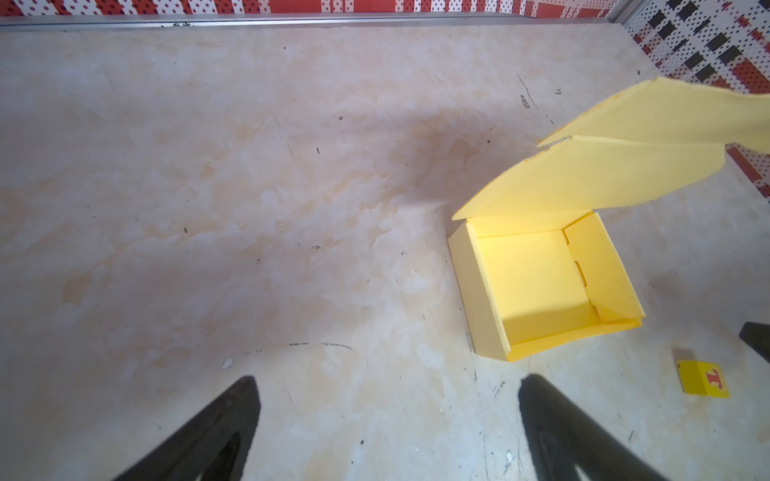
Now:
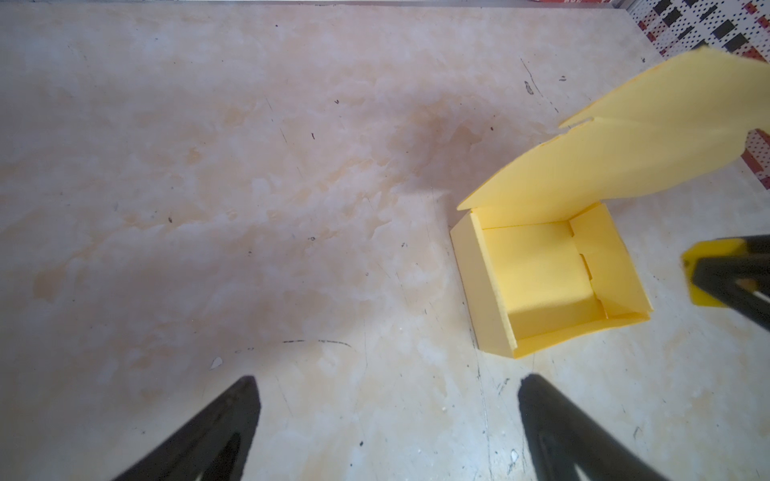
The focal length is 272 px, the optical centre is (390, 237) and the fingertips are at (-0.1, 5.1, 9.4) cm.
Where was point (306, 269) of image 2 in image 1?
[311, 276]
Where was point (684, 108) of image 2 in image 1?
[656, 128]
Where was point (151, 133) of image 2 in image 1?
[169, 150]
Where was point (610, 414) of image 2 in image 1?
[606, 418]
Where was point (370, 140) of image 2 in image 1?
[372, 153]
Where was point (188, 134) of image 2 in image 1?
[202, 150]
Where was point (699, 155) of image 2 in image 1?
[681, 168]
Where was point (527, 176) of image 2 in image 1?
[516, 188]
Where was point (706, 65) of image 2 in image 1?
[668, 93]
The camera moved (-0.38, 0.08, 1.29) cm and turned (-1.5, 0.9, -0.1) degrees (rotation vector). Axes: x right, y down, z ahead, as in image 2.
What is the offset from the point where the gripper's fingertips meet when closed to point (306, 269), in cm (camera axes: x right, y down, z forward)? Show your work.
Match in image 1: (311, 276)
Lens distortion: small
Corrected for the turn = (311, 276) rotated by (1.5, -0.9, 0.1) degrees = (307, 269)
Shift in x = 307 - 306 = 1 px, too small to triangulate
Depth: about 21.2 cm
Right of the camera: about -6.5 cm
Down from the camera: about 2.3 cm
Offset = (right, down, depth) - fingertips = (-6.5, 2.3, 21.2) - (-0.1, 5.1, 9.4) = (-6.4, -2.8, 11.8) cm
Between the fingers? no
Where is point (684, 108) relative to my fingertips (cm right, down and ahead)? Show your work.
Match in image 1: (656, 128)
Lens distortion: small
Corrected for the turn = (656, 128) rotated by (1.5, -0.9, 0.1) degrees = (651, 122)
Shift in x = 651 - 684 = -33 px
Pixels from centre = 651 - 390 = 261 px
Depth = (focal length * move right - pixels from centre * move ahead) / shift = (272 * (-0.38) - 261 * 1.29) / (-33) = (-103.36 - 336.69) / (-33) = -440.05 / (-33) = 13.3 cm
Right of the camera: about 14.5 cm
Down from the camera: about -6.0 cm
Offset = (right, down, depth) - fingertips = (14.5, -6.0, 13.3) - (-0.1, 5.1, 9.4) = (14.6, -11.1, 3.9) cm
Between the fingers? no
